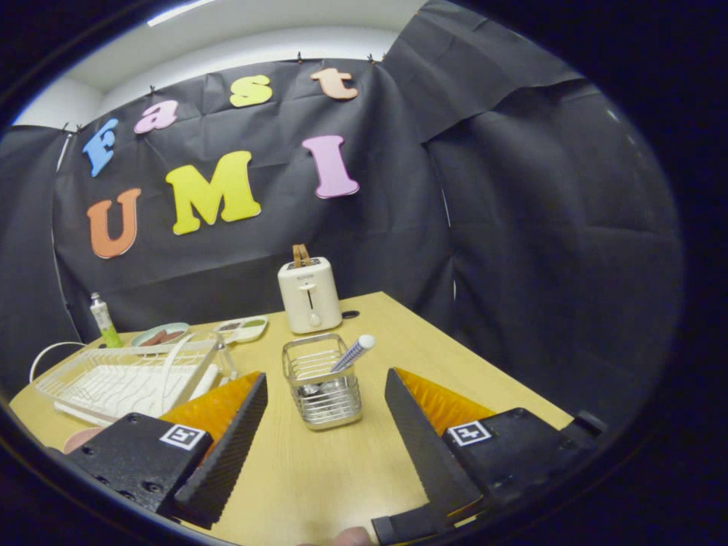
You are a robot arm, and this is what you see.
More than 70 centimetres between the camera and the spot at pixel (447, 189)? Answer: Yes.
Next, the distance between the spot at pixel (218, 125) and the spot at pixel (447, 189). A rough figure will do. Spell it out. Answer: Ninety-seven centimetres.
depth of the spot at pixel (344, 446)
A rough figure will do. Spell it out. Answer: Nineteen centimetres.
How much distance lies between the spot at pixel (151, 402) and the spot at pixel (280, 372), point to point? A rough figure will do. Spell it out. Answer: Twenty-three centimetres.
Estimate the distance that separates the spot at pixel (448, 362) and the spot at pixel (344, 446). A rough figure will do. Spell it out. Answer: Twenty-two centimetres.
